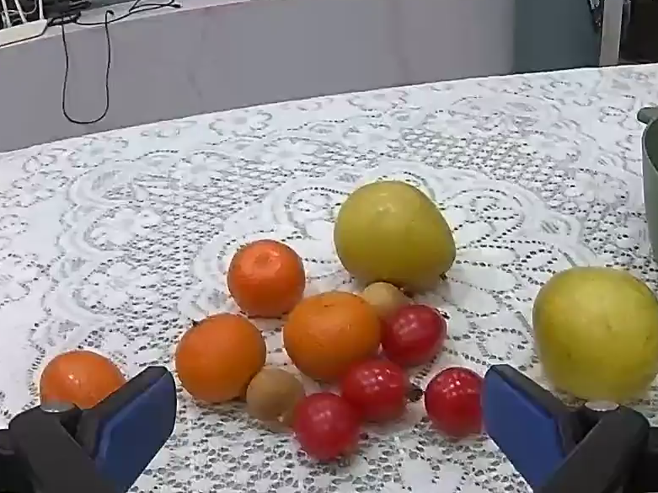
Q: If someone said the small bright orange mandarin at (265, 277) is to the right of the large yellow-green pear-shaped fruit at (392, 236) in this photo, would they be wrong? Return JSON.
A: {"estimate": "yes"}
Q: Counting the small bright orange mandarin at (265, 277) and the large yellow-green pear-shaped fruit at (392, 236), how many lie further left in the image than the large yellow-green pear-shaped fruit at (392, 236): none or one? Return JSON.
A: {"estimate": "one"}
